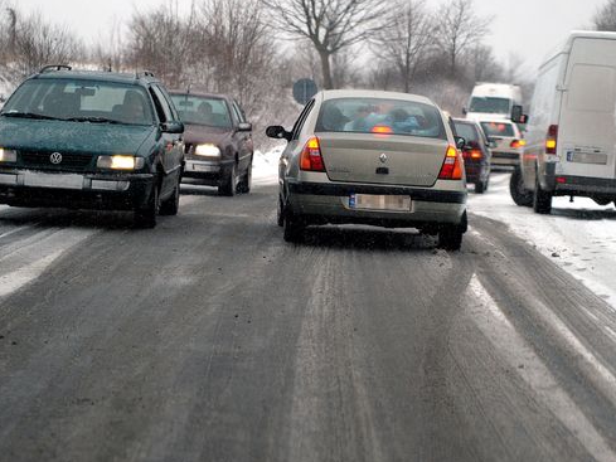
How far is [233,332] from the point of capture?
669 cm

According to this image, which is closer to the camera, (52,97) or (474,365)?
(474,365)

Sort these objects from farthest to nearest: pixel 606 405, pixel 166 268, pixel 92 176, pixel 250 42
pixel 250 42 > pixel 92 176 > pixel 166 268 > pixel 606 405

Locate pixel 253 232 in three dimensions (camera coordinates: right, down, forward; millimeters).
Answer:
(-588, 14, 12418)

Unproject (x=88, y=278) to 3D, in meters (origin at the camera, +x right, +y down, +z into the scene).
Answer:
(-1.62, 0.35, 8.47)

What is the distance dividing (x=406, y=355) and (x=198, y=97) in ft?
46.6

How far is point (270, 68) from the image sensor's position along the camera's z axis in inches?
1609

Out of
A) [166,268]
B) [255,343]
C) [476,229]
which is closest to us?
[255,343]

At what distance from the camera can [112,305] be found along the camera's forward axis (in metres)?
7.44

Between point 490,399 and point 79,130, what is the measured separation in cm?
772

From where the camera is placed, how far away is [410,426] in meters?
4.82

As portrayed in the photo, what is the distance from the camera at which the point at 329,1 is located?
213ft

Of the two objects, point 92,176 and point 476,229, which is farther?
point 476,229

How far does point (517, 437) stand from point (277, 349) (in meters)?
1.87

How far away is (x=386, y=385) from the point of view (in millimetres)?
5517

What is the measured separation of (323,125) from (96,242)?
8.23ft

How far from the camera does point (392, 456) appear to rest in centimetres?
437

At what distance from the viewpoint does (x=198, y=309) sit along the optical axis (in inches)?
293

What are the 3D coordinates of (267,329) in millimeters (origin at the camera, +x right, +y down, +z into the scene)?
(-241, 588, 6833)

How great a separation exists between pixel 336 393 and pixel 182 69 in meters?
31.9

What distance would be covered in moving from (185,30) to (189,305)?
3045cm

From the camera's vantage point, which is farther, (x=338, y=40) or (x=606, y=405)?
(x=338, y=40)

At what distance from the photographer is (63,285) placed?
26.7ft
